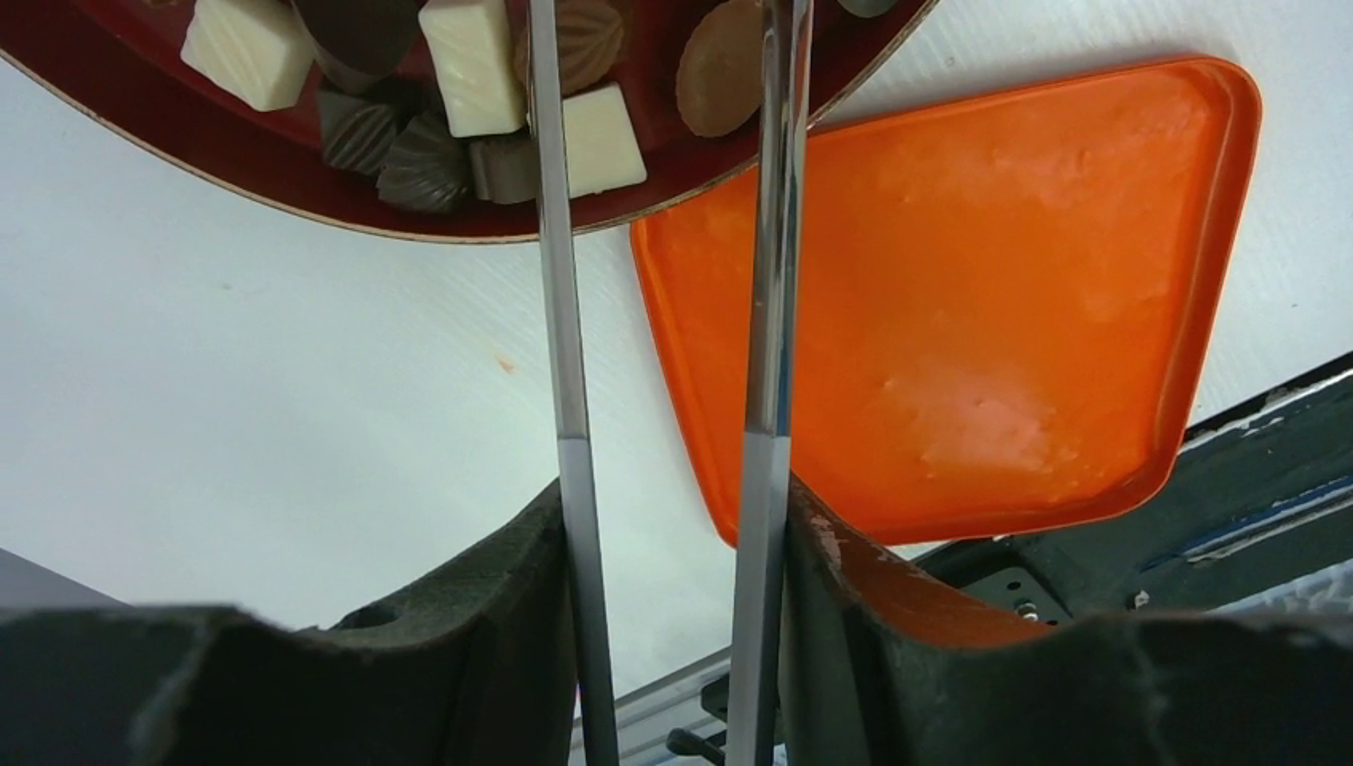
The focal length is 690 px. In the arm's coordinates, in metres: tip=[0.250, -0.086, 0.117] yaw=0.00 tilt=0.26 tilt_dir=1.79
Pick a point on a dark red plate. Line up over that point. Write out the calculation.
Dark red plate: at (91, 47)
Spot straight below the gripper: (697, 258)
Offset right in the image ≈ -0.168 m
Offset up in the image ≈ 0.068 m
Image right, in the arm's axes = (cos(yaw), sin(yaw)) = (cos(0.00), sin(0.00)) = (1.000, 0.000)
Image up, in the arm's axes = (-sin(yaw), cos(yaw)) = (0.000, 1.000)
Move = offset right × image right + offset up × image up = -0.168 × (1.000, 0.000) + 0.068 × (0.000, 1.000) = (-0.168, 0.068) m
New position = tip + move = (0.250, -0.086) + (-0.168, 0.068) = (0.082, -0.018) m
Length of the move = √((-0.168)² + 0.068²) = 0.181 m
Already lined up (within 0.02 m)? 0.181 ≥ 0.02, so no
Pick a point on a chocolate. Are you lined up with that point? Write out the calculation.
Chocolate: at (425, 174)
Spot straight below the gripper: (697, 258)
Offset right in the image ≈ -0.076 m
Offset up in the image ≈ 0.038 m
Image right, in the arm's axes = (cos(yaw), sin(yaw)) = (cos(0.00), sin(0.00)) = (1.000, 0.000)
Image up, in the arm's axes = (-sin(yaw), cos(yaw)) = (0.000, 1.000)
Move = offset right × image right + offset up × image up = -0.076 × (1.000, 0.000) + 0.038 × (0.000, 1.000) = (-0.076, 0.038) m
New position = tip + move = (0.250, -0.086) + (-0.076, 0.038) = (0.174, -0.048) m
Length of the move = √((-0.076)² + 0.038²) = 0.085 m
Lined up (within 0.02 m)? 0.085 ≥ 0.02, so no
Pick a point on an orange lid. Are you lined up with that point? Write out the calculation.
Orange lid: at (1021, 214)
Spot straight below the gripper: (697, 258)
Offset right in the image ≈ 0.103 m
Offset up in the image ≈ 0.018 m
Image right, in the arm's axes = (cos(yaw), sin(yaw)) = (cos(0.00), sin(0.00)) = (1.000, 0.000)
Image up, in the arm's axes = (-sin(yaw), cos(yaw)) = (0.000, 1.000)
Move = offset right × image right + offset up × image up = 0.103 × (1.000, 0.000) + 0.018 × (0.000, 1.000) = (0.103, 0.018) m
New position = tip + move = (0.250, -0.086) + (0.103, 0.018) = (0.353, -0.068) m
Length of the move = √(0.103² + 0.018²) = 0.105 m
Lined up (within 0.02 m)? 0.105 ≥ 0.02, so no
